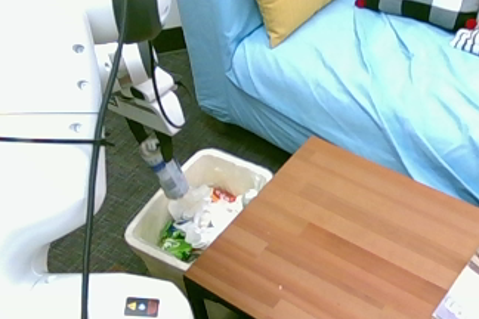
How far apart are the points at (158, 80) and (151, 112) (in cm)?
6.7
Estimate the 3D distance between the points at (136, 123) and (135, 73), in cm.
24.5
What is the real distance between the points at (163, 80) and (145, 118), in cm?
9.9
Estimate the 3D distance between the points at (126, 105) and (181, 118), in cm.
12.2
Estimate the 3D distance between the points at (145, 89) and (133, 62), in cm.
10.7
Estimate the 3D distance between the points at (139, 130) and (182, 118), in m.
0.139
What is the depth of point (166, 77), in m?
1.048
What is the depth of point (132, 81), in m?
0.943
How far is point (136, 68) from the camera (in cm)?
92.8
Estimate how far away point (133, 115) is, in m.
1.126
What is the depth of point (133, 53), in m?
0.919
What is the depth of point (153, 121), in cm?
109.2
